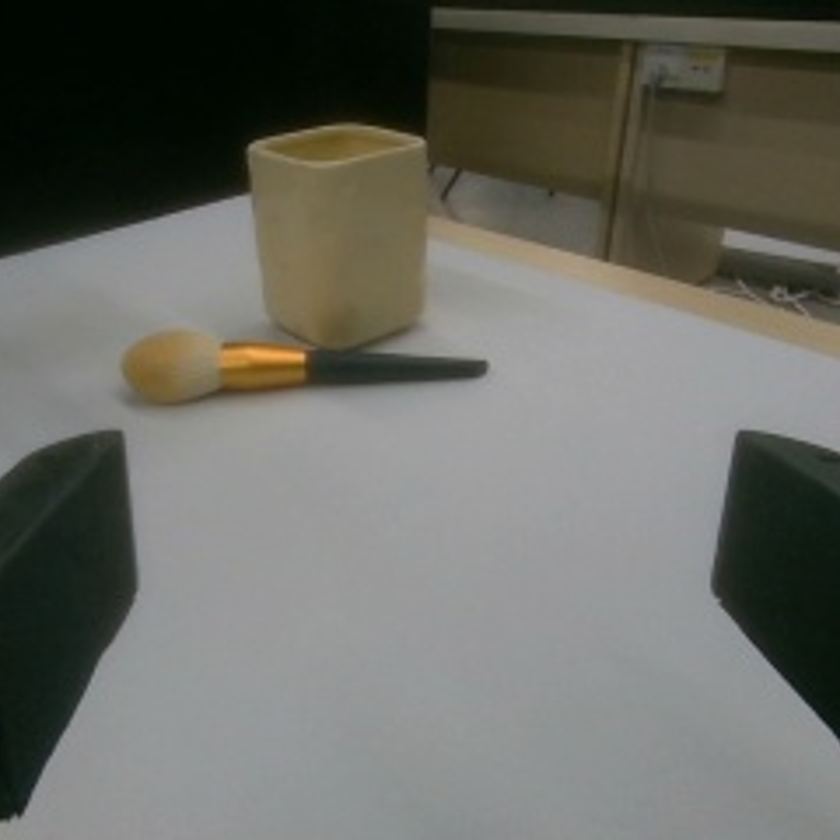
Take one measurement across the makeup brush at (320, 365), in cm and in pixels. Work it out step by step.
Actual size ≈ 19.1 cm
Endpoints: (124, 365), (484, 365)
Apparent size = 484 − 124 = 360 px
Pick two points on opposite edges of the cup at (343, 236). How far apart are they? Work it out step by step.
Actual size ≈ 9.6 cm
Endpoints: (257, 236), (425, 236)
Apparent size = 425 − 257 = 168 px
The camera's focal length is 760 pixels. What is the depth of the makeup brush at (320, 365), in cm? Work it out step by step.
Distance from the camera = focal length × actual size ÷ apparent size = 760 × 19.1 ÷ 360 = 40.3 cm
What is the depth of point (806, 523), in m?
0.077
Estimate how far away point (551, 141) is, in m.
1.881
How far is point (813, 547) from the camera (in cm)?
7.6
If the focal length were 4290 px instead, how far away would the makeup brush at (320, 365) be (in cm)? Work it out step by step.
Distance from the camera = focal length × actual size ÷ apparent size = 4290 × 19.1 ÷ 360 = 227.6 cm
